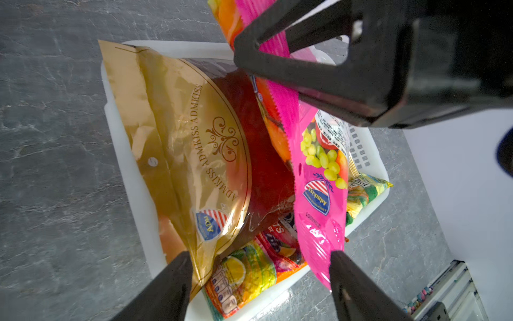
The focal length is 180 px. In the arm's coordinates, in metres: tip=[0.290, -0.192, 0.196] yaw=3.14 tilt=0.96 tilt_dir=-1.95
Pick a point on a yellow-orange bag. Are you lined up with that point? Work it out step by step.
Yellow-orange bag: at (244, 272)
Spot straight below the gripper: (217, 251)
Gap right in the picture ≈ 0.024 m
Gap up in the picture ≈ -0.016 m
Picture right, in the arm's axes = (cos(yaw), sin(yaw)) = (cos(3.14), sin(3.14)) = (-1.000, 0.002)
Picture up, in the arm's axes = (-sin(yaw), cos(yaw)) = (-0.002, -1.000)
Move = gap right × picture right + gap up × picture up = 0.024 × (-1.000, 0.002) + (-0.016) × (-0.002, -1.000) = (-0.024, 0.016) m
Goal = tip + move = (0.290, -0.192) + (-0.024, 0.016) = (0.266, -0.176) m
Distance to move = √((-0.024)² + 0.016²) = 0.029 m
Lined up (within 0.02 m)? 0.029 ≥ 0.02, so no
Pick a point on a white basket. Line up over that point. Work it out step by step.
White basket: at (124, 156)
Spot straight below the gripper: (217, 251)
Gap right in the picture ≈ -0.084 m
Gap up in the picture ≈ 0.069 m
Picture right, in the arm's axes = (cos(yaw), sin(yaw)) = (cos(3.14), sin(3.14)) = (-1.000, 0.002)
Picture up, in the arm's axes = (-sin(yaw), cos(yaw)) = (-0.002, -1.000)
Move = gap right × picture right + gap up × picture up = -0.084 × (-1.000, 0.002) + 0.069 × (-0.002, -1.000) = (0.084, -0.069) m
Goal = tip + move = (0.290, -0.192) + (0.084, -0.069) = (0.374, -0.261) m
Distance to move = √(0.084² + (-0.069)²) = 0.109 m
Lined up before moving (within 0.02 m)? 0.109 ≥ 0.02, so no
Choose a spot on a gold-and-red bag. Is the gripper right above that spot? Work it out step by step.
Gold-and-red bag: at (188, 144)
Spot straight below the gripper: (217, 251)
Gap right in the picture ≈ -0.039 m
Gap up in the picture ≈ 0.084 m
Picture right, in the arm's axes = (cos(yaw), sin(yaw)) = (cos(3.14), sin(3.14)) = (-1.000, 0.002)
Picture up, in the arm's axes = (-sin(yaw), cos(yaw)) = (-0.002, -1.000)
Move = gap right × picture right + gap up × picture up = -0.039 × (-1.000, 0.002) + 0.084 × (-0.002, -1.000) = (0.039, -0.084) m
Goal = tip + move = (0.290, -0.192) + (0.039, -0.084) = (0.329, -0.276) m
Distance to move = √(0.039² + (-0.084)²) = 0.093 m
Lined up (within 0.02 m)? 0.093 ≥ 0.02, so no
